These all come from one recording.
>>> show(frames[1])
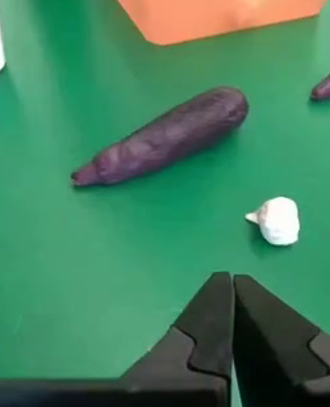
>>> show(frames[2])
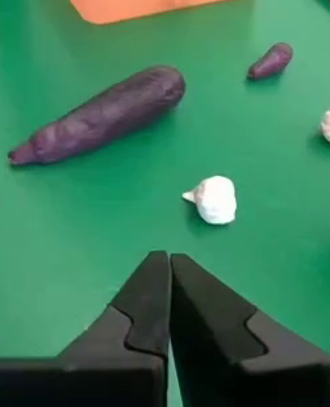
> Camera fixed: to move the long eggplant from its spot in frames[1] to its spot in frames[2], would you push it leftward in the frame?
Yes.
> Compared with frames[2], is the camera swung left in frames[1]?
Yes.
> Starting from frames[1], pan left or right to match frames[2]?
Right.
